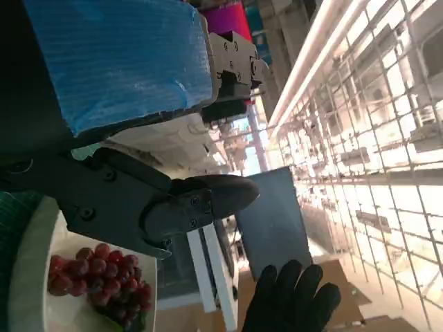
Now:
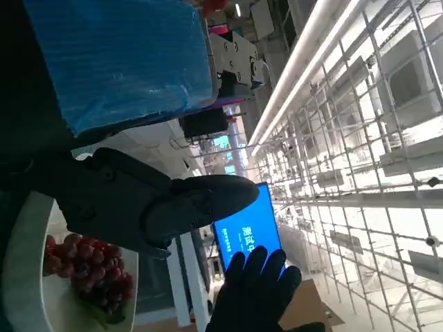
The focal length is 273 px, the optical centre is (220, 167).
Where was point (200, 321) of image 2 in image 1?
[225, 307]
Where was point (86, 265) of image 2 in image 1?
[99, 281]
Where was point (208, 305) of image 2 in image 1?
[232, 291]
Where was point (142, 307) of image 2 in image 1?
[169, 292]
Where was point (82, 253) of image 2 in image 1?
[95, 269]
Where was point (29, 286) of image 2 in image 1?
[34, 320]
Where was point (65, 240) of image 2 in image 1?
[77, 256]
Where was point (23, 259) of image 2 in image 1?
[27, 289]
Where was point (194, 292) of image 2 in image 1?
[218, 279]
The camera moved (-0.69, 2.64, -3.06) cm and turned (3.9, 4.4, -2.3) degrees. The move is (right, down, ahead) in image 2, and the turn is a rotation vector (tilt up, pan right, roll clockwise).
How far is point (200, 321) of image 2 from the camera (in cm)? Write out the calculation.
Match in image 1: (225, 307)
Lens distortion: small
Without the rotation = (225, 307) rotated by (-3.9, -4.4, 2.3) degrees = (198, 331)
Disparity in y = 331 - 321 = 10 px
Pixels from centre = 331 - 167 = 164 px
Depth = (focal length * move down - pixels from centre * move ahead) / disparity = (273 * 2.64 - 164 * (-3.06)) / 10 = (720.72 - (-501.84)) / 10 = 1222.56 / 10 = 122.3 cm
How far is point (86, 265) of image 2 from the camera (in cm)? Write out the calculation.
Match in image 1: (99, 281)
Lens distortion: small
Without the rotation = (99, 281) rotated by (-3.9, -4.4, 2.3) degrees = (63, 303)
Disparity in y = 303 - 265 = 38 px
Pixels from centre = 303 - 167 = 136 px
Depth = (focal length * move down - pixels from centre * move ahead) / disparity = (273 * 2.64 - 136 * (-3.06)) / 38 = (720.72 - (-416.16)) / 38 = 1136.88 / 38 = 29.9 cm
